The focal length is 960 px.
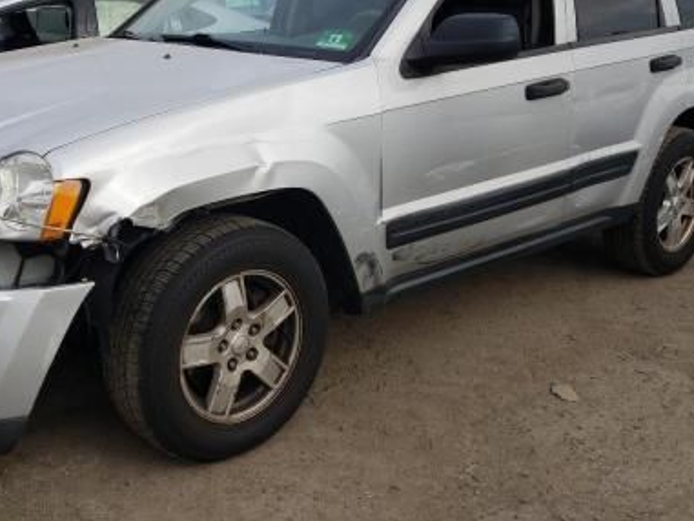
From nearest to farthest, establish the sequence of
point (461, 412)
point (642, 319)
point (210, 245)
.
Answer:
1. point (210, 245)
2. point (461, 412)
3. point (642, 319)

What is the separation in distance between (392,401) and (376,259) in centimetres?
58

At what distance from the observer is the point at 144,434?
299 cm

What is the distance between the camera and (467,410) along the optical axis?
3647 mm

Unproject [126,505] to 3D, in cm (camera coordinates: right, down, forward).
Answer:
(-68, 75, 295)

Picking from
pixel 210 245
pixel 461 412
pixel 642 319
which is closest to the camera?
pixel 210 245

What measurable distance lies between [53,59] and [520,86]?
6.07 ft

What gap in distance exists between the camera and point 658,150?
4753 mm

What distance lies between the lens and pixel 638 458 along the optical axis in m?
3.36

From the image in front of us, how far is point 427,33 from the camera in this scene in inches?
138

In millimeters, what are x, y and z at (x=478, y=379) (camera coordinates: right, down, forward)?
(512, 468, 3907)

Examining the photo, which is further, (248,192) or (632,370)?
(632,370)

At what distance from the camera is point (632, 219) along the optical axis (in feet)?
16.0

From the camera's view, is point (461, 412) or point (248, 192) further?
point (461, 412)

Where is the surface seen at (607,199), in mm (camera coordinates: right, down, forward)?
(1184, -283, 4531)

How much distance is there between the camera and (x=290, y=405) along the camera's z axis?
331 cm

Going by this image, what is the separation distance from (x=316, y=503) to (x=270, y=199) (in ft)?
3.27

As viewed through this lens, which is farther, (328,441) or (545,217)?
(545,217)

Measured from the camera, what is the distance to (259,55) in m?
3.48

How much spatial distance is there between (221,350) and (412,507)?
29.7 inches

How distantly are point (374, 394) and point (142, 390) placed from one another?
1147 millimetres

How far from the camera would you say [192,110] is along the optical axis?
2.92 meters

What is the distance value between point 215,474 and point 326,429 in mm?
488
